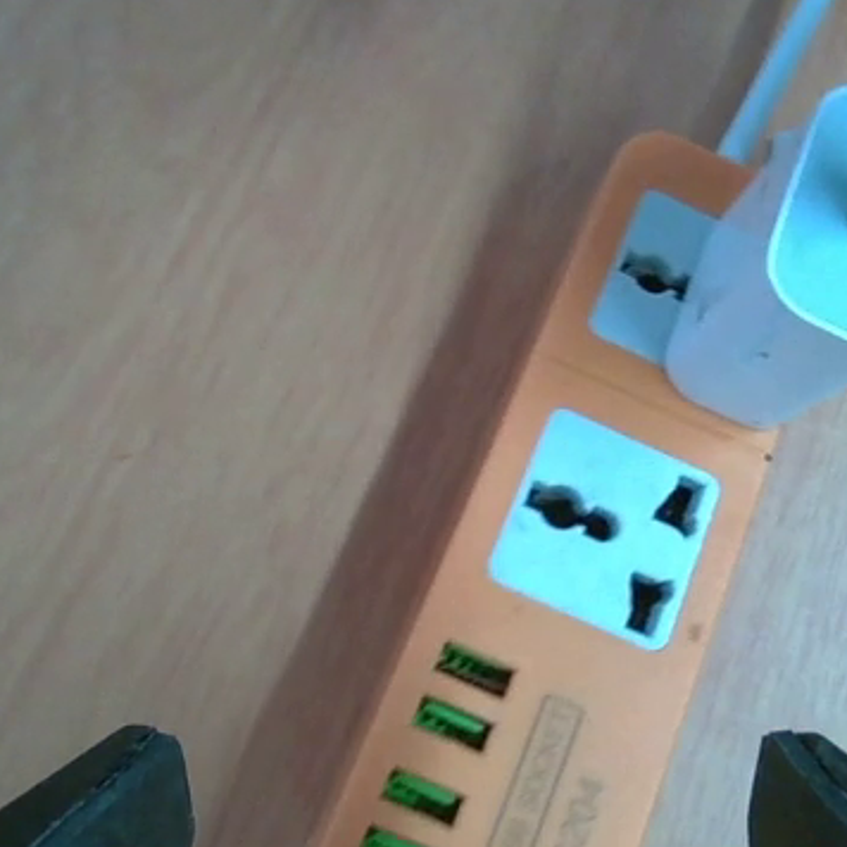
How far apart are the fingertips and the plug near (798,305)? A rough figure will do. 8cm
